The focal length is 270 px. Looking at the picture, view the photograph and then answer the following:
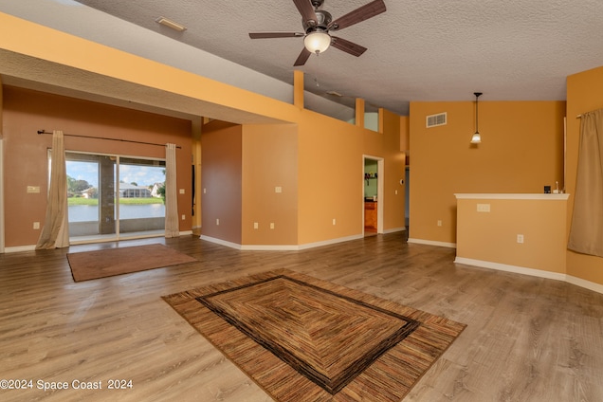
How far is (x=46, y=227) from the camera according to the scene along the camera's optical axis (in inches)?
221

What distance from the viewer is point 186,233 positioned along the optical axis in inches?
307

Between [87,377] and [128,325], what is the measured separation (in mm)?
693

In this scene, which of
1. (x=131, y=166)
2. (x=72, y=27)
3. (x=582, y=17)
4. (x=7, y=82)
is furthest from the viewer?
(x=131, y=166)

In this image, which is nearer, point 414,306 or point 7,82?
point 414,306

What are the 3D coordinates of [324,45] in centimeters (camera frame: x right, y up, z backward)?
(24, 158, -271)

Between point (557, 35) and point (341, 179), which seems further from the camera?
point (341, 179)

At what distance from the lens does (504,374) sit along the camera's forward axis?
1772 mm

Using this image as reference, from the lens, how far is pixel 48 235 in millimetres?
5638

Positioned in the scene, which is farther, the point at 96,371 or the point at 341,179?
the point at 341,179

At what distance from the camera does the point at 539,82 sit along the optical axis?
14.4ft

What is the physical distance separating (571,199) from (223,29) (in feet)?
17.7

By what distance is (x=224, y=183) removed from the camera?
6.14 metres

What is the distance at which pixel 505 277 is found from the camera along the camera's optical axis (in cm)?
386

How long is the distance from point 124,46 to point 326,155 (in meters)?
4.09

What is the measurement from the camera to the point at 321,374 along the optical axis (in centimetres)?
176

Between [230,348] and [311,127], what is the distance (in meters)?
4.73

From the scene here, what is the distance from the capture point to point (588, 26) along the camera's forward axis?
290 cm

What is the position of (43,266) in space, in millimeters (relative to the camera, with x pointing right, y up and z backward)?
(-4096, -1042, -4259)

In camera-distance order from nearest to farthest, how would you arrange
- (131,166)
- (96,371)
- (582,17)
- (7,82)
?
(96,371)
(582,17)
(7,82)
(131,166)

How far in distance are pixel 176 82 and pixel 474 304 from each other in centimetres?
461

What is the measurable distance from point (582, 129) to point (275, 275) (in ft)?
15.2

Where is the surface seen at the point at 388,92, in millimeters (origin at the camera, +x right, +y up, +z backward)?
(1914, 2395, -5899)
